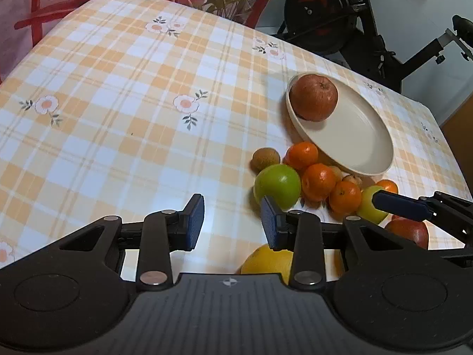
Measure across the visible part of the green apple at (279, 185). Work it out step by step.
Actual span ≈ 4.4 cm
Edge pixels: (255, 180), (300, 191)
Span in the image = sqrt((300 - 255)^2 + (191 - 180)^2) = 46 px
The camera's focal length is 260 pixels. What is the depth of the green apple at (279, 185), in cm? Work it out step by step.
Distance = focal length * actual span / span in the image = 260 * 4.4 / 46 = 24.9 cm
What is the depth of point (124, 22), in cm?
37.7
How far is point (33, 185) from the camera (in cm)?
18.7
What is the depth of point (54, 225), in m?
0.175
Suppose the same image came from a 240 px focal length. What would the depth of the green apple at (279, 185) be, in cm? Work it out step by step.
Distance = focal length * actual span / span in the image = 240 * 4.4 / 46 = 23.0 cm
